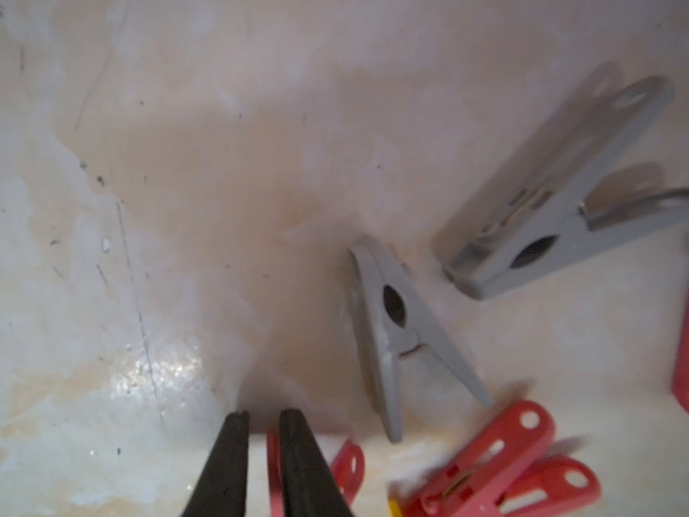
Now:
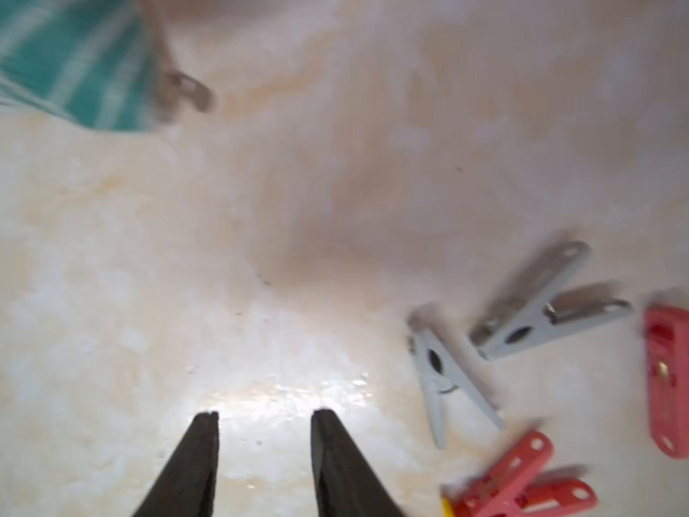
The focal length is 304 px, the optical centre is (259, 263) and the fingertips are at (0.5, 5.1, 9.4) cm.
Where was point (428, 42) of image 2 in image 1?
out of view
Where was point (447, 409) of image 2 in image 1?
[404, 377]
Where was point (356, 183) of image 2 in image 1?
out of view
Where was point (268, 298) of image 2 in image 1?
[106, 210]
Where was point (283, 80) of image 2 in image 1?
out of view
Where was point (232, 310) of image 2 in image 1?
[42, 235]
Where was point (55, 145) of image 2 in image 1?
out of view
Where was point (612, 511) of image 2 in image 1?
[618, 501]
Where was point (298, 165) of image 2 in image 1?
out of view
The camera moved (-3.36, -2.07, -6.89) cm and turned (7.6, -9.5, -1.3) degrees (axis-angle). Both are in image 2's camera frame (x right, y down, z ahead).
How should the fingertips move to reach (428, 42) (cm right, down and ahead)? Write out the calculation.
Match in image 1: out of view, so can't triangulate
Depth by eye ≈ 13.6 cm
Right of the camera ≈ 7.6 cm
Down from the camera ≈ -9.2 cm
From the fingertips = (right, down, depth) − fingertips = (7.6, -9.2, 13.6) − (0.5, 5.1, 9.4) = (7.1, -14.3, 4.2) cm
Is that point where the fingertips would close? no
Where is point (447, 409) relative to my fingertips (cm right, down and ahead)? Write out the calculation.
Match in image 1: (404, 377)
Lens distortion: small, but non-square pixels can throw off triangulation
Depth by eye ≈ 15.0 cm
Right of the camera ≈ 9.3 cm
Down from the camera ≈ 6.7 cm
From the fingertips = (right, down, depth) − fingertips = (9.3, 6.7, 15.0) − (0.5, 5.1, 9.4) = (8.8, 1.6, 5.6) cm
Is that point where the fingertips would close? no
